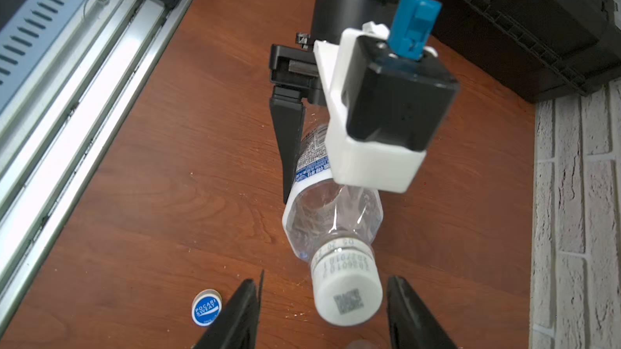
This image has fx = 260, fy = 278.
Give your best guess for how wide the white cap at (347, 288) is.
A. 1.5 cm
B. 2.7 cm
B.

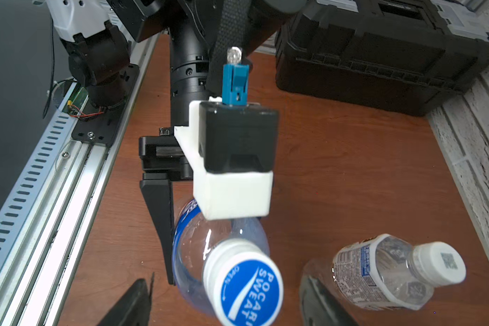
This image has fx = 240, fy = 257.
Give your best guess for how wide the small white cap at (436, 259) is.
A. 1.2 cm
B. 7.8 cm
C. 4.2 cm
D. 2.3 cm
C.

